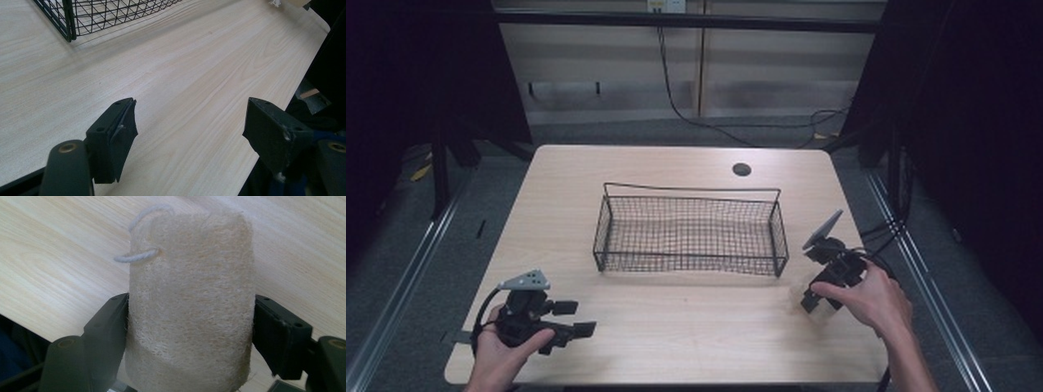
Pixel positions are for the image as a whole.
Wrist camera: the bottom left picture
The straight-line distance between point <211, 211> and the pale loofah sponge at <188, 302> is 9 centimeters.
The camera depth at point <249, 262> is 7 centimeters.
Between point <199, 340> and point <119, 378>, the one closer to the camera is point <199, 340>.
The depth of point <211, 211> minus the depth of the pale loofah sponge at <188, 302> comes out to 6 centimeters.
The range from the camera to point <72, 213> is 14 centimeters.
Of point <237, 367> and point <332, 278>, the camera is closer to point <237, 367>.
